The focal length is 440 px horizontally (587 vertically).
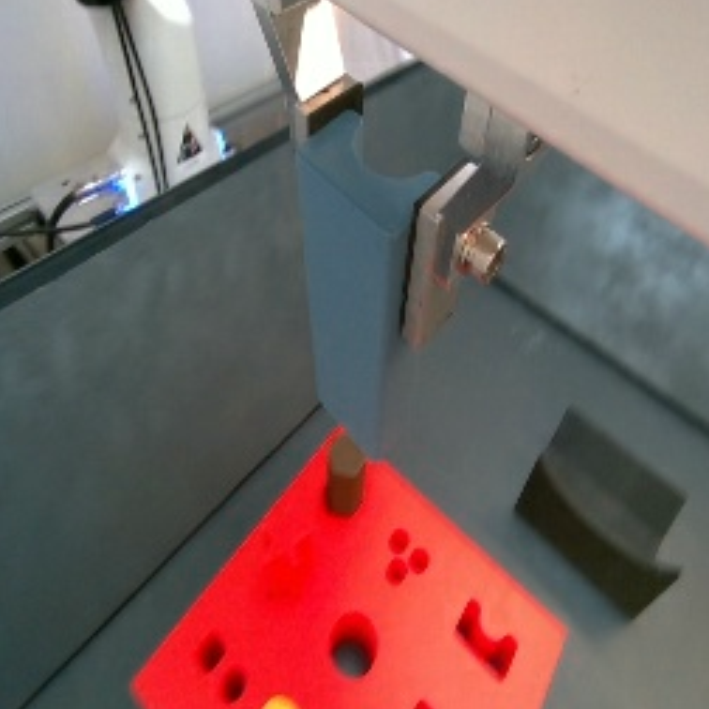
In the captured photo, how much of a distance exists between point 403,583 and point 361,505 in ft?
0.203

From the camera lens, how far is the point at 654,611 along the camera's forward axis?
1.316 feet

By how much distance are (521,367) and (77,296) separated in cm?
48.2

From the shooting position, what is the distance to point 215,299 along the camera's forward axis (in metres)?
0.433

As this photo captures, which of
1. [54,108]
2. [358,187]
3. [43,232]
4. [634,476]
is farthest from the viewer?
[54,108]

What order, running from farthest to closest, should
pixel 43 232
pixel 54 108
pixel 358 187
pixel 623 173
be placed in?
pixel 54 108
pixel 43 232
pixel 358 187
pixel 623 173

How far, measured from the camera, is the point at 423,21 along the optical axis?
8.0 cm

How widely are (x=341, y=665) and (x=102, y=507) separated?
0.225m

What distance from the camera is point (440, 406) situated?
0.513 meters

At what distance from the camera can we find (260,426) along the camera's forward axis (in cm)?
45.6

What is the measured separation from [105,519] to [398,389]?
32.5 centimetres

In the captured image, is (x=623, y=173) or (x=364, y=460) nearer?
(x=623, y=173)

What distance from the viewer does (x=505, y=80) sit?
71 mm

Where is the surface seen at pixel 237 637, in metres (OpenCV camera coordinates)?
(-0.087, 0.159, 0.326)

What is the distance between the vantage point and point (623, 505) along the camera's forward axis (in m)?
0.447

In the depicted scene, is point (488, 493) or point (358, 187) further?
point (488, 493)

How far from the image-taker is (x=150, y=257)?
0.400 meters

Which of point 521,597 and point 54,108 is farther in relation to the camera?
point 54,108

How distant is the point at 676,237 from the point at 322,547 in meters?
0.502

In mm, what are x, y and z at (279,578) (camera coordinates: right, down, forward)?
(-55, 124, 322)

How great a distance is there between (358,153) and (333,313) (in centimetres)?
4.0

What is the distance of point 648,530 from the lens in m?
0.436

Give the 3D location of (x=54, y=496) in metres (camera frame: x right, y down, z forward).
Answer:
(-0.244, 0.087, 0.350)
